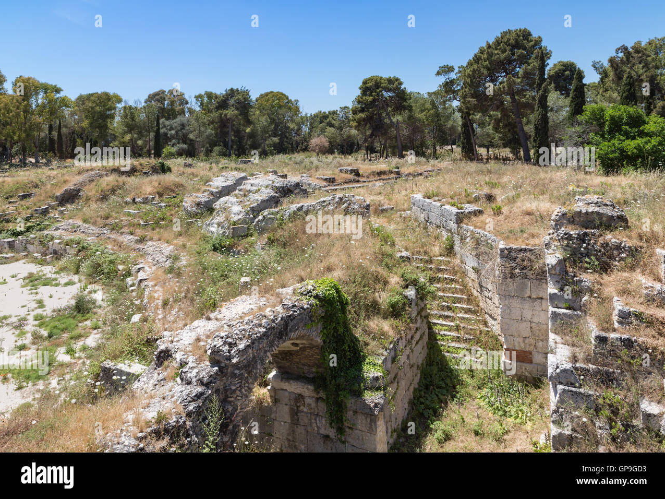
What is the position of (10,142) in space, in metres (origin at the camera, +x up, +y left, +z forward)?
(12.35, 37.06, 41.86)

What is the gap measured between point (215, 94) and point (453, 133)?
33.5 meters

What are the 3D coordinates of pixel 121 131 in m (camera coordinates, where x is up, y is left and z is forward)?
(14.62, 26.17, 45.10)

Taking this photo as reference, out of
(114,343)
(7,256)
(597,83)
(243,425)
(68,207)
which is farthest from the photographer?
(597,83)

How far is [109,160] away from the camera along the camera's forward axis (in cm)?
3277

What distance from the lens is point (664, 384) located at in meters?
4.99

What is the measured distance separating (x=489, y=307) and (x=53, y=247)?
749 inches

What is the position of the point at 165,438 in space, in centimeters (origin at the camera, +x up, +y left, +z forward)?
(-223, 197, 428)

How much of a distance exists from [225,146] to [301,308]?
1802 inches

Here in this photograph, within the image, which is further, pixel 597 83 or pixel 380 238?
pixel 597 83

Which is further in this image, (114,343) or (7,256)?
(7,256)

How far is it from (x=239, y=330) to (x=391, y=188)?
48.7 feet

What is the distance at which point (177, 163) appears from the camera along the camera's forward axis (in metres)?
32.8

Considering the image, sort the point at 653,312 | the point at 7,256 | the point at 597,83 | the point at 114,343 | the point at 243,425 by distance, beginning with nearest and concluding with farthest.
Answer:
the point at 653,312
the point at 243,425
the point at 114,343
the point at 7,256
the point at 597,83

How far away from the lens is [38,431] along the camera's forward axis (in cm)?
442

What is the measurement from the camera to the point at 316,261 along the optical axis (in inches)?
363

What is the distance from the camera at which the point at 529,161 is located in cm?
2445

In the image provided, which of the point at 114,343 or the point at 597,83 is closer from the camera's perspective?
the point at 114,343

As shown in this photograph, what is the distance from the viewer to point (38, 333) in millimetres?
10016

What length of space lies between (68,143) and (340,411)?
65.2 meters

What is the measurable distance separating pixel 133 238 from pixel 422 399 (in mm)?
14900

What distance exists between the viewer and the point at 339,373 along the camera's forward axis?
6.40m

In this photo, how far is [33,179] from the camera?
26.7 m
